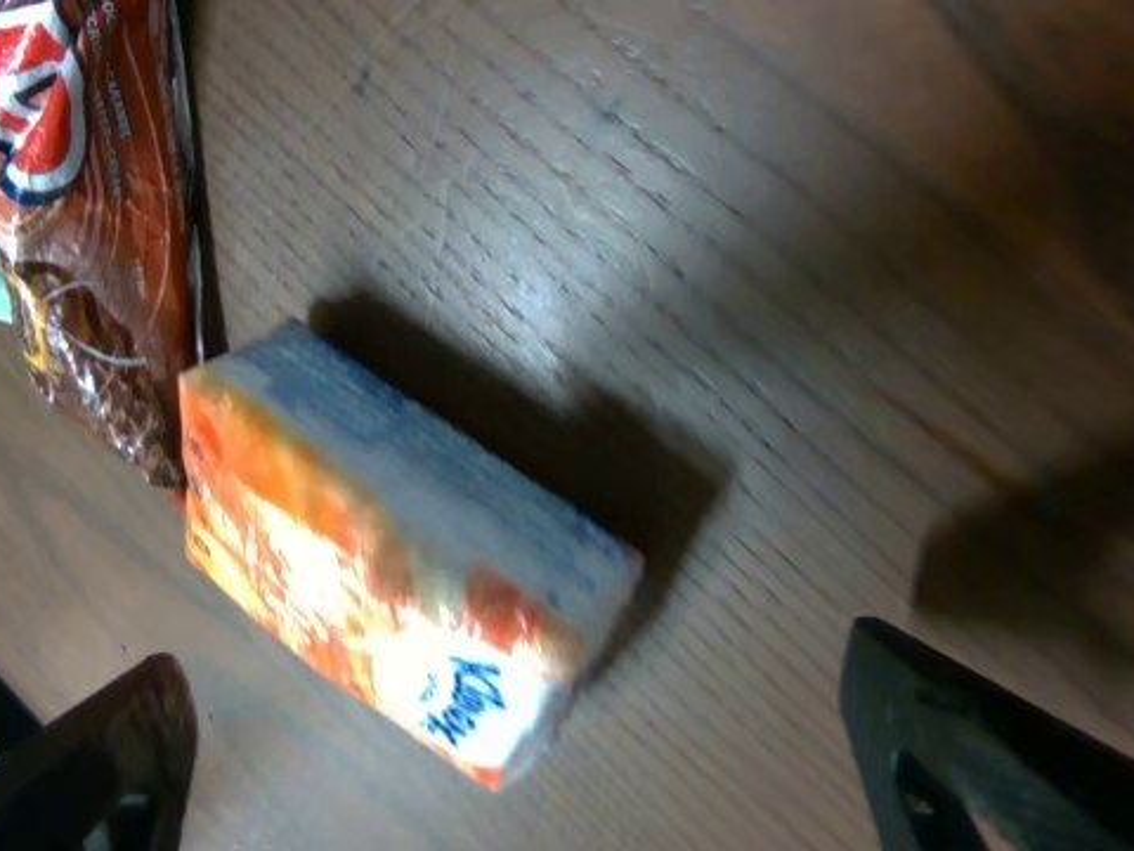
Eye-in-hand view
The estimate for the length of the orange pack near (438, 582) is 73 mm.
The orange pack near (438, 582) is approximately 46 mm in width.
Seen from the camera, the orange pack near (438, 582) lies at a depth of 108 mm.
